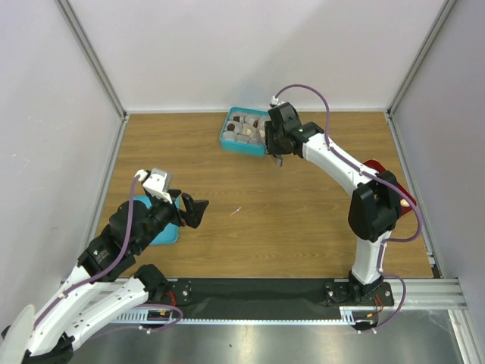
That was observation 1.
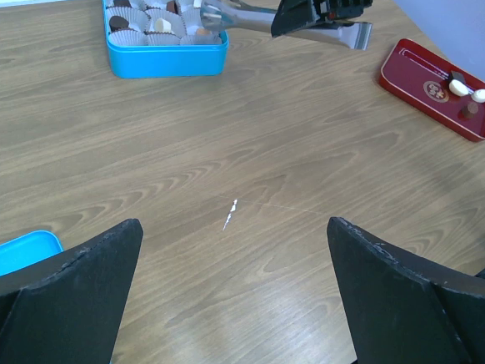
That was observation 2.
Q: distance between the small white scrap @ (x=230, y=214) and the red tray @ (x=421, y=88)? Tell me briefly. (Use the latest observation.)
Estimated: 0.492 metres.
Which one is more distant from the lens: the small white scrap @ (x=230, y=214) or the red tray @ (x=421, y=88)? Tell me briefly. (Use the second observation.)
I'd go with the red tray.
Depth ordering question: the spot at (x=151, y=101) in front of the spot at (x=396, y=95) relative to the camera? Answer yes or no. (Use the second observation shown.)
yes
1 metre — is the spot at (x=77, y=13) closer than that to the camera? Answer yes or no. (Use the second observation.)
yes
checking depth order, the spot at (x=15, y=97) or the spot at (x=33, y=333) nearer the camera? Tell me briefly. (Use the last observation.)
The spot at (x=33, y=333) is closest.
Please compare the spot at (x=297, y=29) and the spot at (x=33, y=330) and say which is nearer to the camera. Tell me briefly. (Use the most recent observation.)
the spot at (x=33, y=330)
